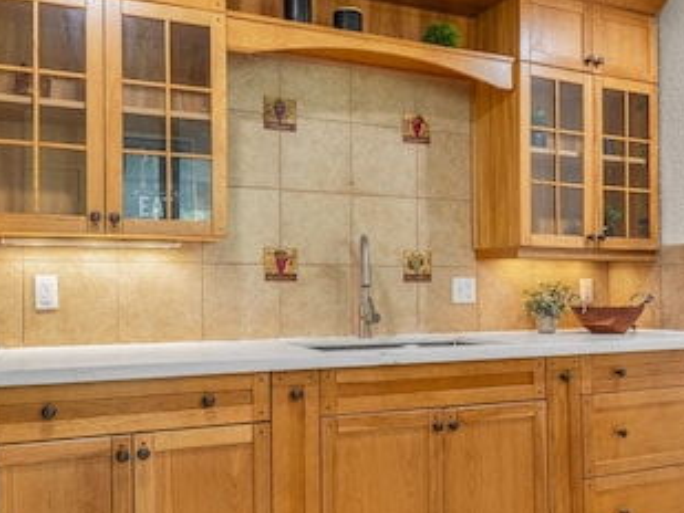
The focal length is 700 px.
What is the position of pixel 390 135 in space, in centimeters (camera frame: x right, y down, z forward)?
(20, -50, 296)

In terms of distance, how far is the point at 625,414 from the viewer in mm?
2575

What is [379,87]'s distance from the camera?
295 centimetres

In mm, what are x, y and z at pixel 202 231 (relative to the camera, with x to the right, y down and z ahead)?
(-459, -80, 2310)

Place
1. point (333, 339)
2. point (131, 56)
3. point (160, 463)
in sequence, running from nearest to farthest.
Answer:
1. point (160, 463)
2. point (131, 56)
3. point (333, 339)

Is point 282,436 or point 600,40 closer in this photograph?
point 282,436

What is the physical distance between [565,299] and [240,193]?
147 cm

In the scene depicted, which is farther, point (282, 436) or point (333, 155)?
point (333, 155)

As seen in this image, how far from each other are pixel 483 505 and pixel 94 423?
4.21 feet

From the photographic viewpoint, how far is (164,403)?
1.93m

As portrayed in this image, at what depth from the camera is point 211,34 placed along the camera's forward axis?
7.77 feet

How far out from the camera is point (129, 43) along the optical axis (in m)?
2.27

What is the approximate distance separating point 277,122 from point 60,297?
1.04 meters

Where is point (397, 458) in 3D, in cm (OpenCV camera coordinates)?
(18, 64, 219)

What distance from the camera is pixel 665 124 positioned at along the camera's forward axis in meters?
3.16

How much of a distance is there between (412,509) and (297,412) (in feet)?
1.68

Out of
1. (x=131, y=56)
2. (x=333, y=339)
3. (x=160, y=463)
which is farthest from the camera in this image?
(x=333, y=339)

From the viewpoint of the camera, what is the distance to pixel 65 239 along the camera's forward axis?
7.42 ft

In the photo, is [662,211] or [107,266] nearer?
[107,266]

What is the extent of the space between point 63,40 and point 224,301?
1.03 meters

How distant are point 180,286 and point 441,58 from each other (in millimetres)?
1343

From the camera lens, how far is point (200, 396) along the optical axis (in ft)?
6.47

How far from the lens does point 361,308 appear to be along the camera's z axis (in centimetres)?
281
